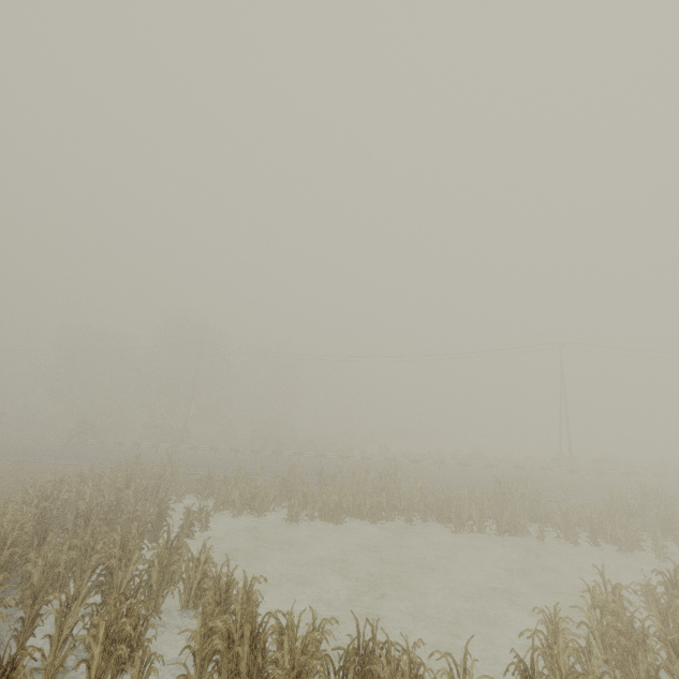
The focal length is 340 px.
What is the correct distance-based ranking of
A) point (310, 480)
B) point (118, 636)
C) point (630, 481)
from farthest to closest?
point (630, 481)
point (310, 480)
point (118, 636)

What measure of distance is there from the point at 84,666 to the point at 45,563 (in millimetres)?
2600

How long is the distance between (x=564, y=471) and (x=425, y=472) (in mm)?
10842

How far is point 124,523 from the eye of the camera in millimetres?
10786

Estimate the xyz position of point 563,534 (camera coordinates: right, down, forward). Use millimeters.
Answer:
(9598, 8421, 14697)

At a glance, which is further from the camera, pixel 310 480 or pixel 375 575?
pixel 310 480

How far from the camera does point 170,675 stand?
22.7 ft

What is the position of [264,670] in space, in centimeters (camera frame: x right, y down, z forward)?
(-119, 529, 546)

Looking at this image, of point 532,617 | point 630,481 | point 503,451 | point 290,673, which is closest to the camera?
point 290,673

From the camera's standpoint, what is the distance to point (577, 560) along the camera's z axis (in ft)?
45.3

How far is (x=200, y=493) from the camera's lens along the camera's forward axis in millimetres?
18781

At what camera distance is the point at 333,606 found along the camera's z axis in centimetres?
1000

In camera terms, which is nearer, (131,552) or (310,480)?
(131,552)

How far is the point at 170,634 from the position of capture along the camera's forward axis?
8.17m

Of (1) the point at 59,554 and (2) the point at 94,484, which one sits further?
(2) the point at 94,484

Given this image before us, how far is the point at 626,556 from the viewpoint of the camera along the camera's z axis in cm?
1348
